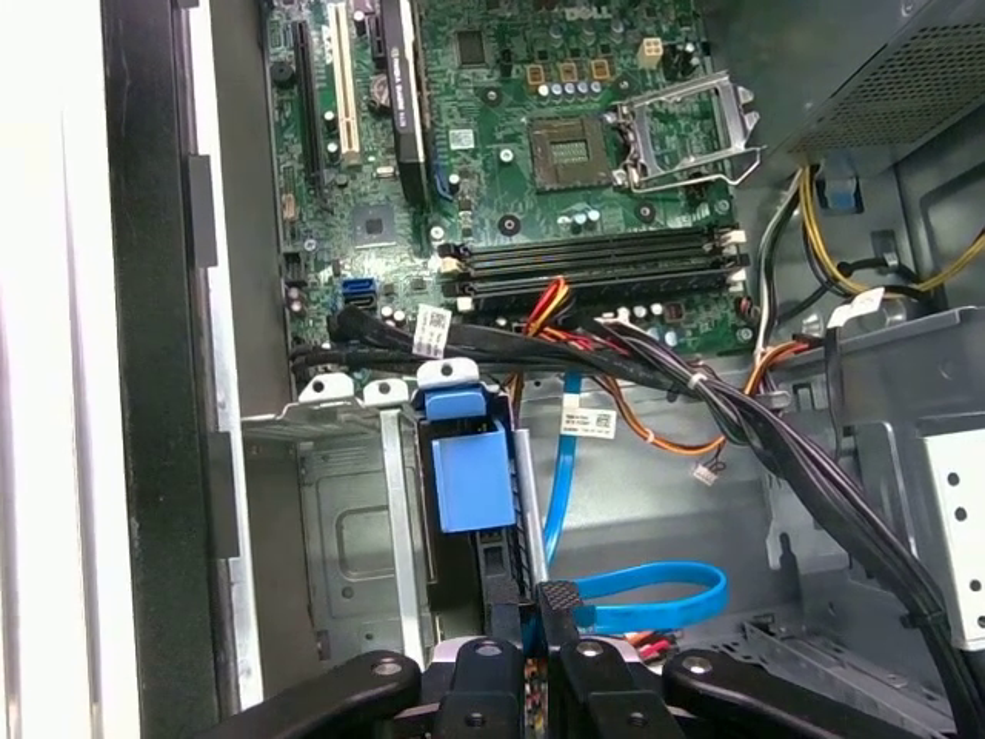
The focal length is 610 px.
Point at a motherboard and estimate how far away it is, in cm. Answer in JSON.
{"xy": [477, 150], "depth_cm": 33.0}
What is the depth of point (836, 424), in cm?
24.7
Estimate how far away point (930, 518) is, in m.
0.178
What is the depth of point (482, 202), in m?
0.326
